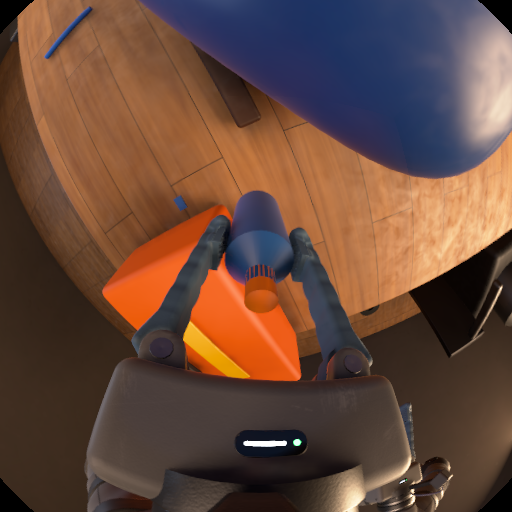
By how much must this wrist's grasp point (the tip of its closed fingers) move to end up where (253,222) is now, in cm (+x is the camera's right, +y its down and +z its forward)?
(-0.4, -1.0, -2.7)

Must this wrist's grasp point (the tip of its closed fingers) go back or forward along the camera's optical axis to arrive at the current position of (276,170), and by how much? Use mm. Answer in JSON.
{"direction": "forward", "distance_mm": 118}

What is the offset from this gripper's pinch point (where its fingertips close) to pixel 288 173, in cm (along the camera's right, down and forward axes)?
(4.8, -11.3, 12.0)

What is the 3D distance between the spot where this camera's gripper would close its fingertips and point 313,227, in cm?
19.8

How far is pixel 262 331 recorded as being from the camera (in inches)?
11.23

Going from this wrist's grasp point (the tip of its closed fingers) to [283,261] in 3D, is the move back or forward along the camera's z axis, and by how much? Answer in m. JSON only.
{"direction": "back", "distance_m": 0.036}

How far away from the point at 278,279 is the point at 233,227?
0.06 meters

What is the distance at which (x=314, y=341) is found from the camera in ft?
5.66

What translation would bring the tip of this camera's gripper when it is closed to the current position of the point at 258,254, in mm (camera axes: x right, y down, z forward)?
(-1, 14, -43)

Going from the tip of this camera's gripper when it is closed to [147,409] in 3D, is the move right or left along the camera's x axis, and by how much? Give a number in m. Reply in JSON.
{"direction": "left", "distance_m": 0.031}

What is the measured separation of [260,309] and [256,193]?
0.14 m

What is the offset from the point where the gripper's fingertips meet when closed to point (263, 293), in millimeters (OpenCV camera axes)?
(2, 36, -65)

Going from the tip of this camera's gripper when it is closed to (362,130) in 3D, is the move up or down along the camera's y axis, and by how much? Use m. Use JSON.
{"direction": "up", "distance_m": 0.065}

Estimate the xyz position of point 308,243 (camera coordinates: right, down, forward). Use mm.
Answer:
(42, -10, 159)

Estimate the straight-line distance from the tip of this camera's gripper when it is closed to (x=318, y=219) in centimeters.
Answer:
19.7

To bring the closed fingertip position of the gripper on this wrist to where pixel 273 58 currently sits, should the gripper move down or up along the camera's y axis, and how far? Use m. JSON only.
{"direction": "up", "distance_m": 0.099}

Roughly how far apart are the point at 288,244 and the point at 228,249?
0.139 ft

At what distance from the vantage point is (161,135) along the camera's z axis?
0.26 metres

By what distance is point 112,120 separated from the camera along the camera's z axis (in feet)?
0.77

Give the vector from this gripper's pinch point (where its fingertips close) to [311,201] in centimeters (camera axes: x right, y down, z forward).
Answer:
(8.9, -7.5, 14.3)
